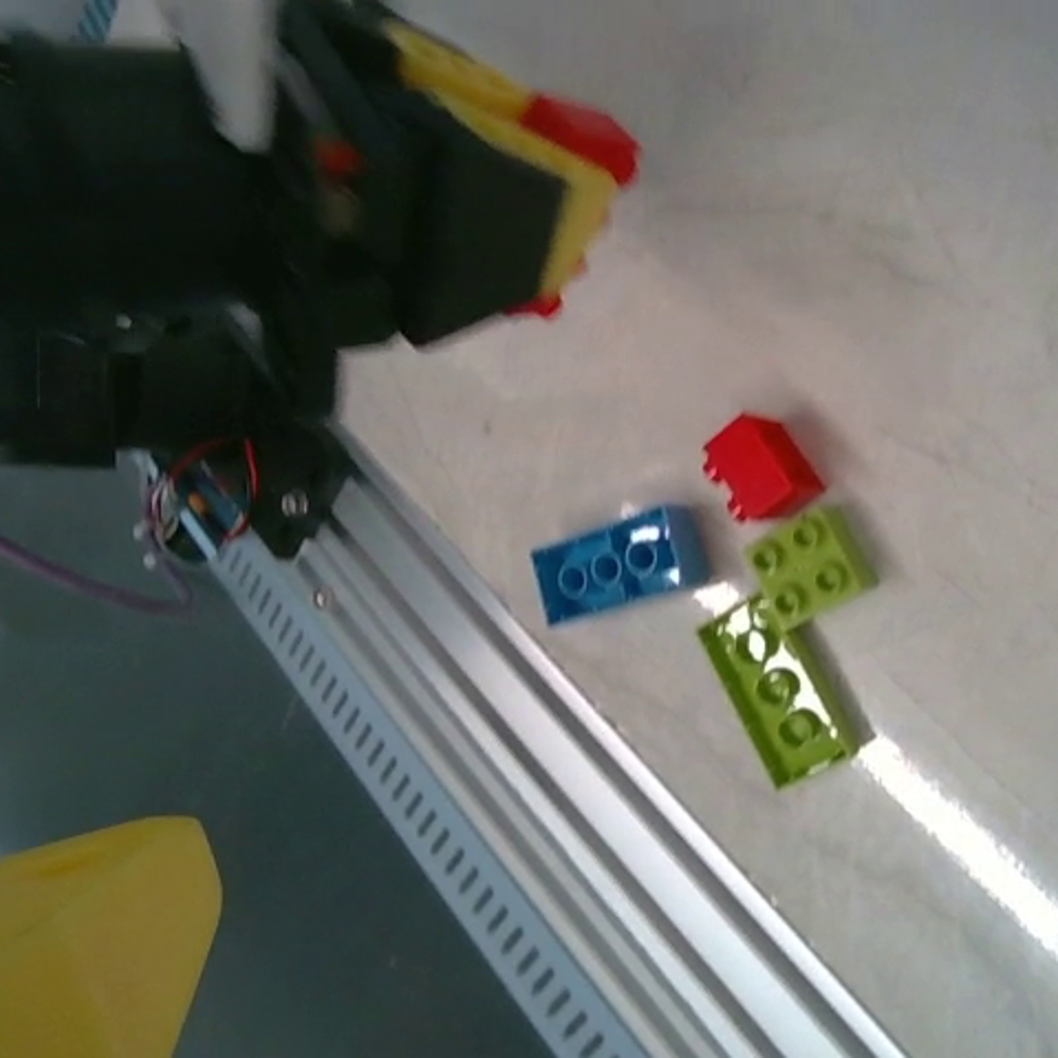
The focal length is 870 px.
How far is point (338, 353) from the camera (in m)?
0.193
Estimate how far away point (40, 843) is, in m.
0.604
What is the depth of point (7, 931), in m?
0.067
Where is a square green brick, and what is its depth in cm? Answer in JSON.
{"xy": [807, 563], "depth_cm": 28.5}
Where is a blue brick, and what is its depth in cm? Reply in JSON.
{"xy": [631, 560], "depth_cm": 31.9}
